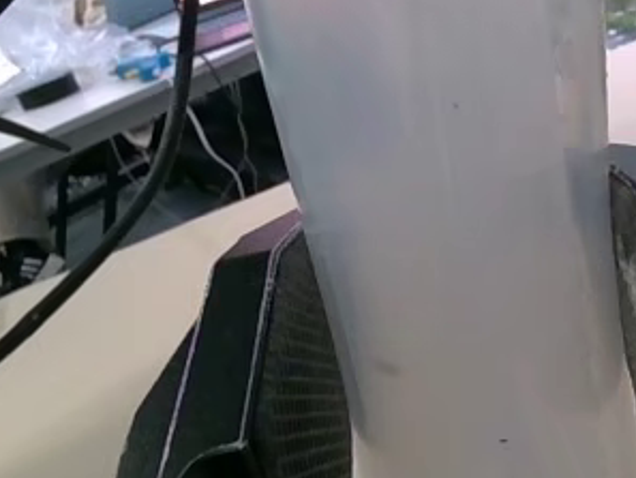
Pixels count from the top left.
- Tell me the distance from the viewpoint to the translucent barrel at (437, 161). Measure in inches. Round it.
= 3
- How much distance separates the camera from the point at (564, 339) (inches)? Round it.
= 3
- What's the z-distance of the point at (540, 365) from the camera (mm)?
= 87
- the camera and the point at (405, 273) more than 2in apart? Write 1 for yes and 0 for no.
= 1
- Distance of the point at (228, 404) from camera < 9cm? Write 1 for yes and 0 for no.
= 1
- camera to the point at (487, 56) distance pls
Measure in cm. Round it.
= 8
